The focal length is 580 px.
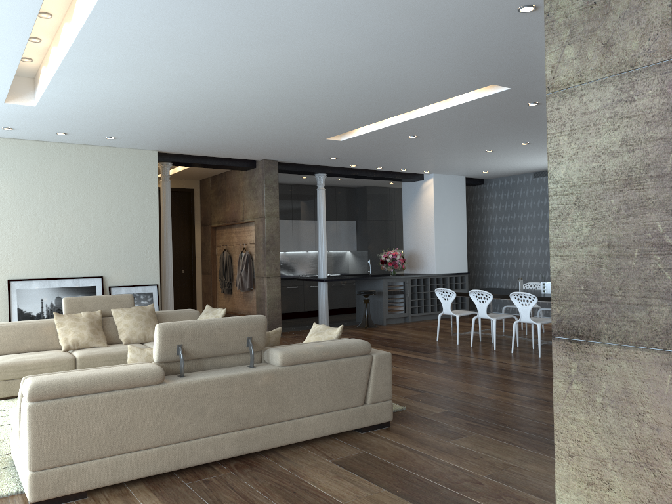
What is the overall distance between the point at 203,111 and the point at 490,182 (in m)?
8.17

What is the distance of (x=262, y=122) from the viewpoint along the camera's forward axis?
23.2ft

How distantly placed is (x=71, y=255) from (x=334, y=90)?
4599mm

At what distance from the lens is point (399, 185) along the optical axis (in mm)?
13851

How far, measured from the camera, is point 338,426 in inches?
169

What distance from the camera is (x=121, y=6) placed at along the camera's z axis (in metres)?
3.76

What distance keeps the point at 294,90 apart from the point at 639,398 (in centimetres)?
449

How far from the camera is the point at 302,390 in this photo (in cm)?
412

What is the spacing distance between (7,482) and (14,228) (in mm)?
5007

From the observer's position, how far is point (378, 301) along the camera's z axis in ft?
37.1

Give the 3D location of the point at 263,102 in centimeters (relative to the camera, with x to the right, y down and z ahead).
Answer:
(-77, -158, 618)

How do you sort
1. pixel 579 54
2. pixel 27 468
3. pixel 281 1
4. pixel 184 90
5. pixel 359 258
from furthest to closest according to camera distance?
pixel 359 258, pixel 184 90, pixel 281 1, pixel 27 468, pixel 579 54

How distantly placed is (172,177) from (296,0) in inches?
335

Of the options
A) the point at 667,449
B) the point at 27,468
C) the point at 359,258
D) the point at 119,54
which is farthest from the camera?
the point at 359,258

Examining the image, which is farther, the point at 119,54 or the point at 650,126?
the point at 119,54

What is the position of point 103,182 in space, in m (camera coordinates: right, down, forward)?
(-3.32, -1.00, 8.31)

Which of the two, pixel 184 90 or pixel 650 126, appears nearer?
pixel 650 126

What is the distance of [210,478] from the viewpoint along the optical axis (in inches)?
142

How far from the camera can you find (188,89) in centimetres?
563

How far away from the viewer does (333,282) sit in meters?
13.2

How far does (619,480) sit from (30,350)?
5959 mm

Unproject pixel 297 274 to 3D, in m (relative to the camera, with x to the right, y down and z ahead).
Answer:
(-0.90, 0.53, 13.60)

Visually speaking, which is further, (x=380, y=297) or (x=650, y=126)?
(x=380, y=297)
